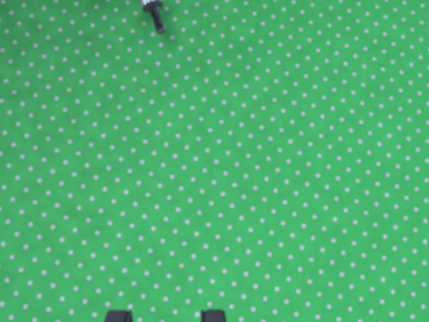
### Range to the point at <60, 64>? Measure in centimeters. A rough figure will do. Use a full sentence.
The point at <60, 64> lies at roughly 26 centimeters from the camera.

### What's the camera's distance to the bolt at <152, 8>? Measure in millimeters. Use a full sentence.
Relative to the camera, the bolt at <152, 8> sits at a depth of 261 millimeters.

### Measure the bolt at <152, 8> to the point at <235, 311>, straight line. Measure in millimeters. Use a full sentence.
Going straight from the bolt at <152, 8> to the point at <235, 311> covers 194 millimeters.

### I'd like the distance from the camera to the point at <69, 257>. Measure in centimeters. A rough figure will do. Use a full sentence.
The point at <69, 257> sits 24 centimeters from the camera.

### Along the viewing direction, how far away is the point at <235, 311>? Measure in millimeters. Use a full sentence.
The point at <235, 311> appears at a camera distance of 245 millimeters.

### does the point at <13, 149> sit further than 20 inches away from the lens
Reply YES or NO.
NO

